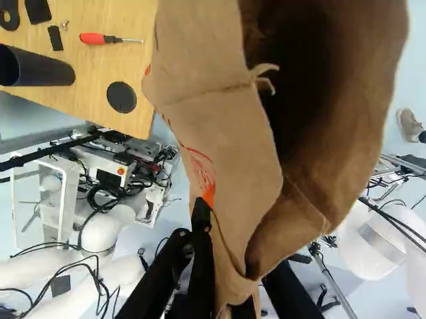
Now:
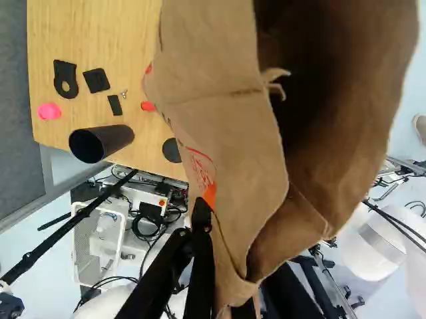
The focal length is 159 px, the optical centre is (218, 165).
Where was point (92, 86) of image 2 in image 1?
[32, 16]
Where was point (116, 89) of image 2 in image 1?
[57, 19]
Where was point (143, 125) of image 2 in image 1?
[85, 64]
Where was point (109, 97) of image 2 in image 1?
[49, 28]
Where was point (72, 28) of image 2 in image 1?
out of view
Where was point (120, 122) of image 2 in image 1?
[59, 57]
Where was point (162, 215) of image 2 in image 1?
[122, 187]
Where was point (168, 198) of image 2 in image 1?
[129, 168]
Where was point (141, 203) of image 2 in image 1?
[98, 171]
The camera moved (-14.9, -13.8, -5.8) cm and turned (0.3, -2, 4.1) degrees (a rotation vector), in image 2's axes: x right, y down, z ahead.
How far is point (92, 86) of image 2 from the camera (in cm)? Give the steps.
In image 1: (32, 16)
Lens distortion: too large to triangulate
Depth by eye ≈ 49.3 cm
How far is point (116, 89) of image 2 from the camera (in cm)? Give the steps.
In image 1: (57, 19)
Lens distortion: too large to triangulate
Depth by eye ≈ 50.2 cm
